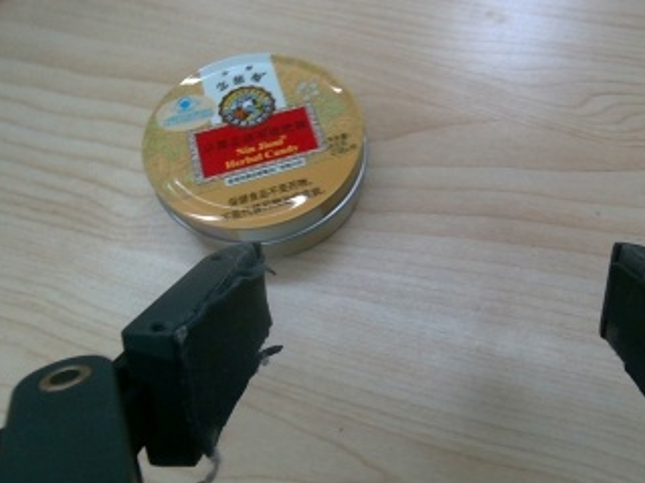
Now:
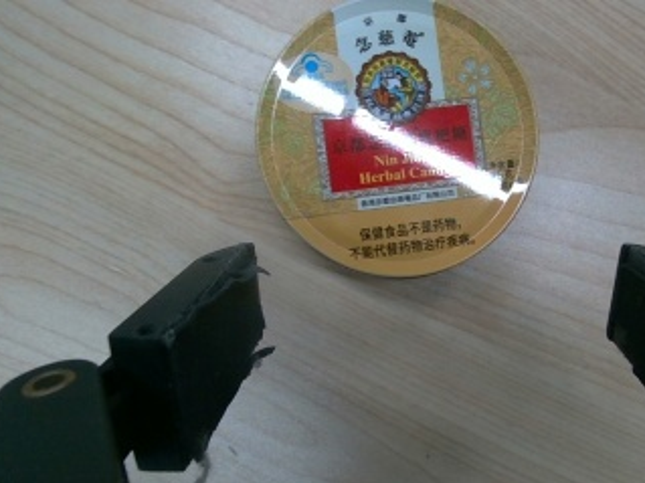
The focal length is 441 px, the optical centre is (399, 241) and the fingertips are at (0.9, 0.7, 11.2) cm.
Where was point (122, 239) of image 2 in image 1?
[35, 279]
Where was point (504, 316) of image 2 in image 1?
[390, 279]
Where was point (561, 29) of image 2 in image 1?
[384, 76]
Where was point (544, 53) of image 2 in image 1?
[376, 92]
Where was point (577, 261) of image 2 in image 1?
[443, 223]
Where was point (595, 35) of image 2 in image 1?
[411, 75]
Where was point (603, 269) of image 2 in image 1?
[468, 226]
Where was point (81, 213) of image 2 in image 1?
[1, 264]
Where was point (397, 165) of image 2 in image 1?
[255, 151]
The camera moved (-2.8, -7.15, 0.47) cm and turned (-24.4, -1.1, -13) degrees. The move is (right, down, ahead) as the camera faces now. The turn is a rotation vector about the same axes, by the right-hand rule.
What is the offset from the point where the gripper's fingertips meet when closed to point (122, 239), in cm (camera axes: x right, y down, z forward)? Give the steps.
Same point in image 1: (35, 279)
Lens distortion: small
Corrected for the turn = (35, 279) rotated by (24.4, 1.1, 13) degrees = (37, -5)
Disparity in y = -5 − 239 = -244 px
Pixels from centre = -5 − 241 = -246 px
Depth = (focal length × move down − pixels from centre × move ahead) ÷ disparity = (441 × (-7.15) − (-246) × 0.47) ÷ (-244) = (-3153.15 − (-115.62)) ÷ (-244) = -3037.53 ÷ (-244) = 12.4 cm
Right of the camera = (x − centre x) × depth ÷ focal length = (122 − 399) × 12.4 ÷ 441 = -7.8 cm
Down from the camera = (y − centre y) × depth ÷ focal length = (239 − 241) × 12.4 ÷ 441 = -0.1 cm
Offset = (right, down, depth) − fingertips = (-7.8, -0.1, 12.4) − (0.9, 0.7, 11.2) = (-8.7, -0.8, 1.2) cm
Is that point where the fingertips would close? no
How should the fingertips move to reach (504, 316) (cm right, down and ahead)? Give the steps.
Same point in image 1: (390, 279)
Lens distortion: small
Corrected for the turn = (390, 279) rotated by (24.4, 1.1, 13) degrees = (412, 85)
Disparity in y = 85 − 316 = -231 px
Pixels from centre = 85 − 241 = -156 px
Depth = (focal length × move down − pixels from centre × move ahead) ÷ disparity = (441 × (-7.15) − (-156) × 0.47) ÷ (-231) = (-3153.15 − (-73.32)) ÷ (-231) = -3079.83 ÷ (-231) = 13.3 cm
Right of the camera = (x − centre x) × depth ÷ focal length = (504 − 399) × 13.3 ÷ 441 = 3.2 cm
Down from the camera = (y − centre y) × depth ÷ focal length = (316 − 241) × 13.3 ÷ 441 = 2.3 cm
Offset = (right, down, depth) − fingertips = (3.2, 2.3, 13.3) − (0.9, 0.7, 11.2) = (2.3, 1.6, 2.1) cm
Is that point where the fingertips would close? no
